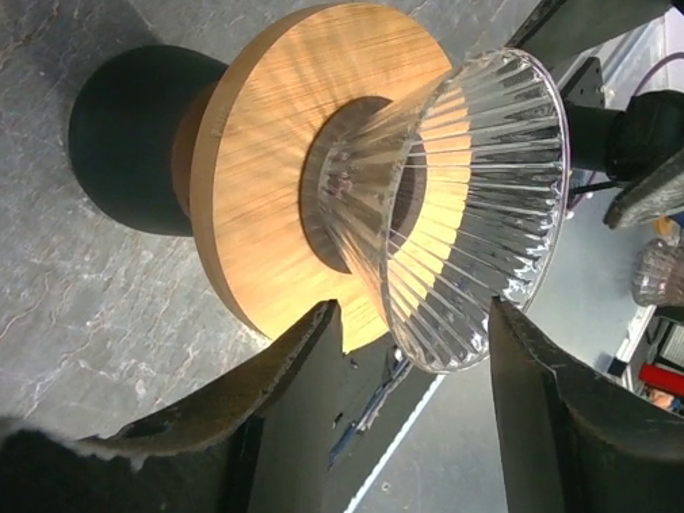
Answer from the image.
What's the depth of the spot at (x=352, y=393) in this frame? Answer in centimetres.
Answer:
45.2 cm
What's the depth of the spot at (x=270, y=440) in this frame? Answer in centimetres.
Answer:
8.5 cm
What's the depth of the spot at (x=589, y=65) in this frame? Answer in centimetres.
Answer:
59.1 cm
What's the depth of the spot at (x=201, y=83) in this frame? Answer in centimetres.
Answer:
25.9 cm
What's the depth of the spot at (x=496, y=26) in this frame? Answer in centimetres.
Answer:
46.8 cm
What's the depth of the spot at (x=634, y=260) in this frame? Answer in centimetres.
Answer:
83.9 cm
